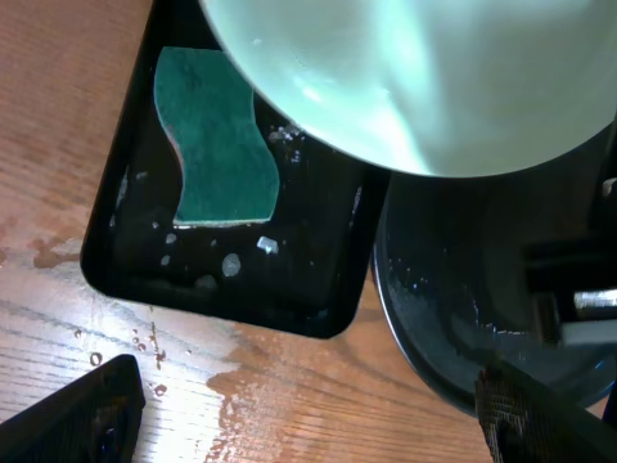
Tell me if pixel (540, 179) is beyond 200 mm from the camera. Yes
how far away is pixel (214, 409) from the camera in this shot
Answer in mm. Roughly is fine. Approximately 321 mm
Need the closer of pixel (35, 286) and pixel (422, 181) to the camera. Pixel (35, 286)
Measure how far pixel (540, 179) and pixel (422, 181) are from each other. Answer in mm. Roughly is fine. Approximately 129 mm
Judge whether pixel (145, 436) lies more than 200 mm away from the camera. Yes
Tell me the distance between pixel (12, 62) and pixel (145, 436). Answer in mm. Roughly is fine. Approximately 275 mm
How far does pixel (12, 62) lie from the point of view of this shot? Answer in mm. Roughly is fine. Approximately 270 mm
Pixel (187, 374): less than 200 mm from camera? No
